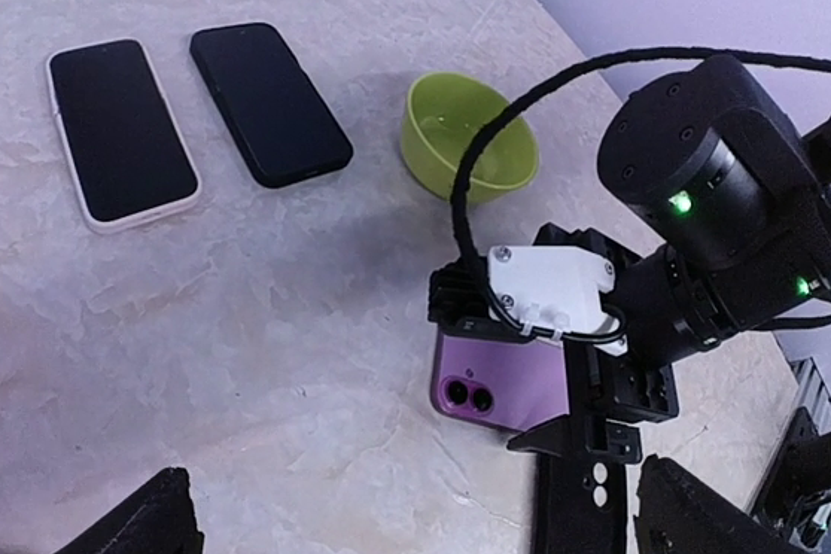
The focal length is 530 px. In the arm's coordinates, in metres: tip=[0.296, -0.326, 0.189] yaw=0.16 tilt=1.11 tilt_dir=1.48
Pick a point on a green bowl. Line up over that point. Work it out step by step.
Green bowl: at (449, 104)
Spot straight below the gripper: (256, 527)
Gap right in the image ≈ 0.108 m
Gap up in the image ≈ 0.309 m
Image right, in the arm's axes = (cos(yaw), sin(yaw)) = (cos(0.16), sin(0.16)) = (0.987, 0.159)
Image up, in the arm's axes = (-sin(yaw), cos(yaw)) = (-0.159, 0.987)
Move = gap right * image right + gap up * image up = 0.108 * (0.987, 0.159) + 0.309 * (-0.159, 0.987) = (0.057, 0.322) m
Goal = tip + move = (0.296, -0.326) + (0.057, 0.322) = (0.353, -0.004) m
Length of the move = sqrt(0.057^2 + 0.322^2) = 0.327 m
Lined up to begin with (within 0.02 m)? 0.327 >= 0.02, so no
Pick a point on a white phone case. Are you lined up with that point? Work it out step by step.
White phone case: at (104, 227)
Spot straight below the gripper: (256, 527)
Gap right in the image ≈ -0.107 m
Gap up in the image ≈ 0.145 m
Image right, in the arm's axes = (cos(yaw), sin(yaw)) = (cos(0.16), sin(0.16)) = (0.987, 0.159)
Image up, in the arm's axes = (-sin(yaw), cos(yaw)) = (-0.159, 0.987)
Move = gap right * image right + gap up * image up = -0.107 * (0.987, 0.159) + 0.145 * (-0.159, 0.987) = (-0.129, 0.126) m
Goal = tip + move = (0.296, -0.326) + (-0.129, 0.126) = (0.167, -0.200) m
Length of the move = sqrt((-0.129)^2 + 0.126^2) = 0.180 m
Lined up (within 0.02 m)? 0.180 >= 0.02, so no
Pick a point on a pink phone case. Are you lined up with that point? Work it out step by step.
Pink phone case: at (521, 379)
Spot straight below the gripper: (256, 527)
Gap right in the image ≈ 0.167 m
Gap up in the image ≈ 0.102 m
Image right, in the arm's axes = (cos(yaw), sin(yaw)) = (cos(0.16), sin(0.16)) = (0.987, 0.159)
Image up, in the arm's axes = (-sin(yaw), cos(yaw)) = (-0.159, 0.987)
Move = gap right * image right + gap up * image up = 0.167 * (0.987, 0.159) + 0.102 * (-0.159, 0.987) = (0.149, 0.127) m
Goal = tip + move = (0.296, -0.326) + (0.149, 0.127) = (0.445, -0.199) m
Length of the move = sqrt(0.149^2 + 0.127^2) = 0.196 m
Lined up (within 0.02 m)? 0.196 >= 0.02, so no
